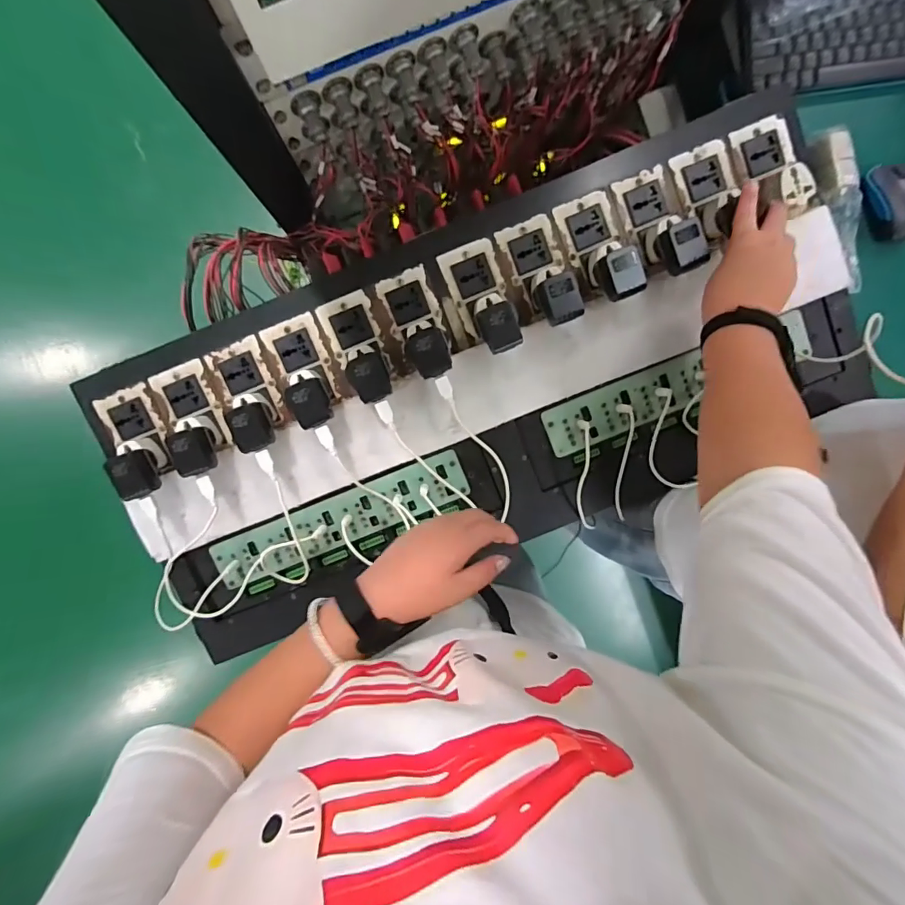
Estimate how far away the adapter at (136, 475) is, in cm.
51.8
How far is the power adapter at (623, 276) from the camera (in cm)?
49.5
